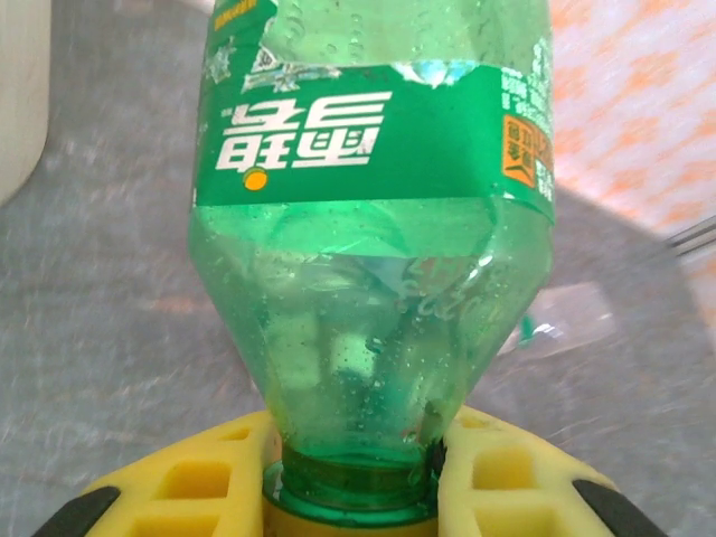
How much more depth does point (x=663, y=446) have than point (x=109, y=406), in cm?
22.7 cm, approximately.

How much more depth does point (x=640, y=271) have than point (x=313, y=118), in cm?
55.8 cm, approximately.

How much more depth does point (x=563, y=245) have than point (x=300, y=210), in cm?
48.9 cm, approximately.

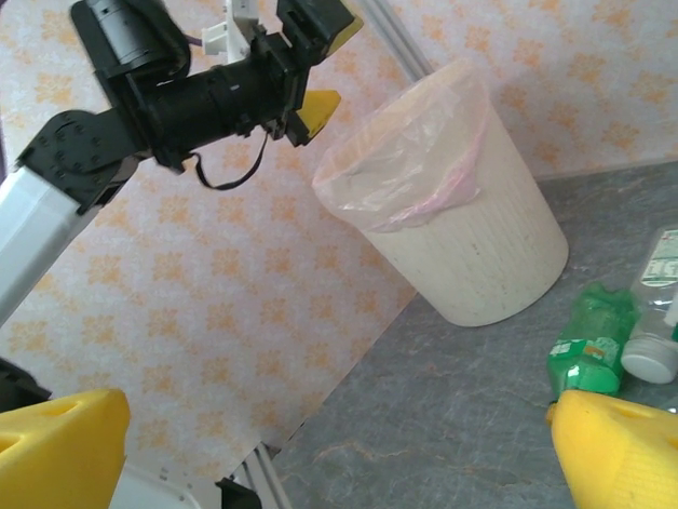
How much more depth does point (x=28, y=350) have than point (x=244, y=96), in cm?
27.6 cm, approximately.

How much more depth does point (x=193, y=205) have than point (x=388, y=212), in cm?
20.7 cm, approximately.

